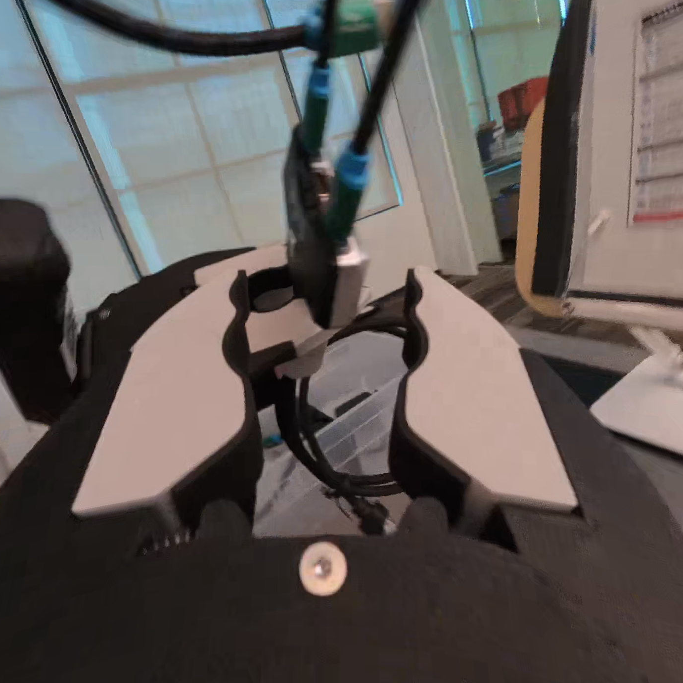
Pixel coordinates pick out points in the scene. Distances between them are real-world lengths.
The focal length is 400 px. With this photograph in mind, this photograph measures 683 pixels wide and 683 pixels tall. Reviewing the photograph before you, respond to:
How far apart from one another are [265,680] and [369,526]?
0.302 metres

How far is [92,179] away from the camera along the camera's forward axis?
2360 millimetres

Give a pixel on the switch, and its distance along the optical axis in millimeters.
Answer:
[309, 227], 152 millimeters

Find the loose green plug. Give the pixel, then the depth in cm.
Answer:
(350, 27), 11.9 cm

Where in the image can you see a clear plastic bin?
(347, 423)

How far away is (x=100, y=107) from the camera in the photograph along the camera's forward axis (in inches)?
90.50

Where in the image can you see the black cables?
[399,48]

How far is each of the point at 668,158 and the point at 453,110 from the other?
3.462 metres

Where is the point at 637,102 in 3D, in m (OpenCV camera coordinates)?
(0.250, -0.205, 0.321)

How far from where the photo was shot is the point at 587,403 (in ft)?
1.549

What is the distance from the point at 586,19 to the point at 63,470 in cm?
50.3

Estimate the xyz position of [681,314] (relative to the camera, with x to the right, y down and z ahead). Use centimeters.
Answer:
(26.3, -2.5, 31.9)

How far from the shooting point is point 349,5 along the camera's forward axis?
11.8cm

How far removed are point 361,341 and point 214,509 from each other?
0.551 meters

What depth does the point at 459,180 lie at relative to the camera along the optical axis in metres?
3.350

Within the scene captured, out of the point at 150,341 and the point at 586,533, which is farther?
the point at 150,341

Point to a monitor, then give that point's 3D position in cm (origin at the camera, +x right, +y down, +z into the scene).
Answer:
(676,104), at (26.4, -19.0, 30.1)

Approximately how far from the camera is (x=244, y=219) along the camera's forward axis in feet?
9.441

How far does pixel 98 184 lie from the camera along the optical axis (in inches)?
93.68

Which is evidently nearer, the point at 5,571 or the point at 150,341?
the point at 5,571

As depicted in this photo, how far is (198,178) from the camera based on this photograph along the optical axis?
2.666m
